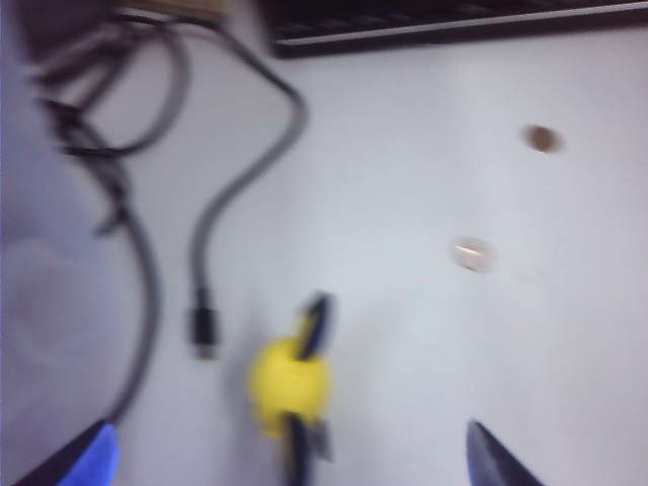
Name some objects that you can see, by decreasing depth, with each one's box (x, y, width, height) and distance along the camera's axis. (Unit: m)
black keyboard: [258, 0, 390, 57], 0.288 m
brown coin: [525, 126, 36, 27], 0.283 m
black USB cable: [172, 18, 136, 340], 0.211 m
yellow and black object: [249, 295, 82, 191], 0.156 m

